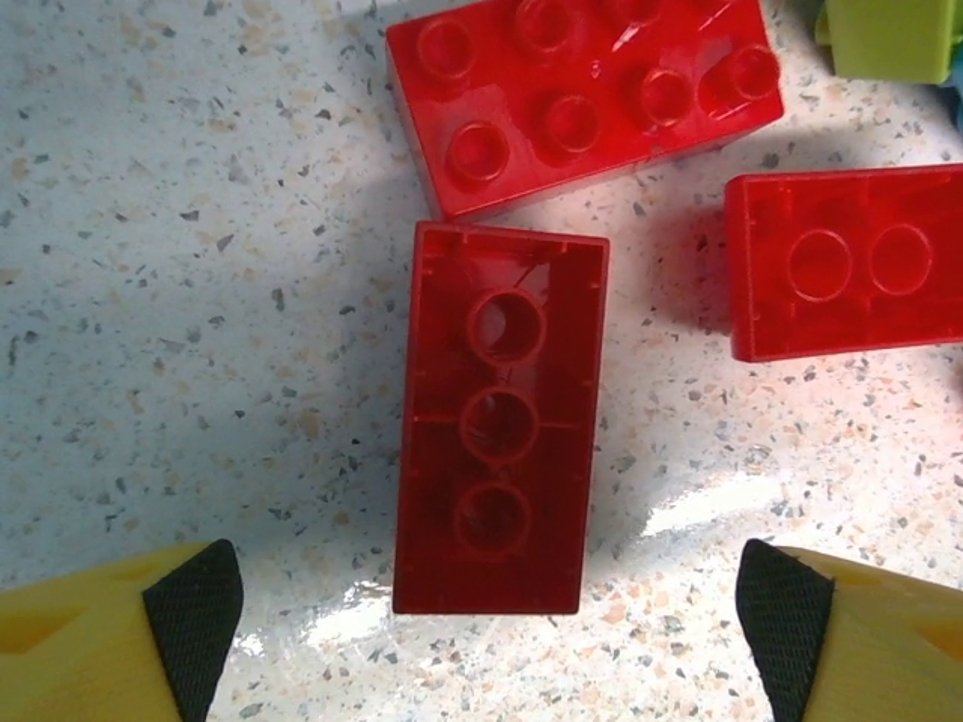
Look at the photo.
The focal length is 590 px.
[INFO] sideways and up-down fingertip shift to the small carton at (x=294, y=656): Small carton not found.
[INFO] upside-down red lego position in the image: (x=500, y=452)
